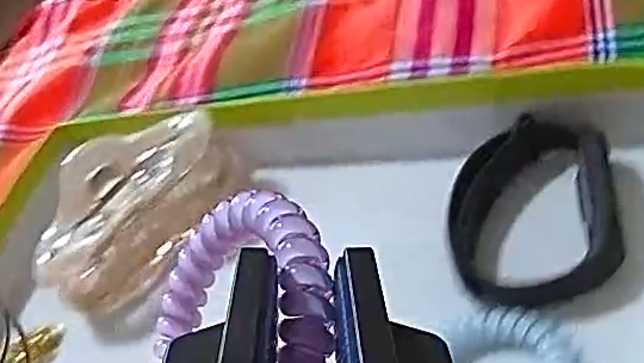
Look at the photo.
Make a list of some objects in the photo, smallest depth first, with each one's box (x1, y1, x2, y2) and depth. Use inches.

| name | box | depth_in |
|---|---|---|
| black wristband | [447, 113, 625, 308] | 9.0 |
| clear plastic bag | [33, 111, 250, 322] | 10.5 |

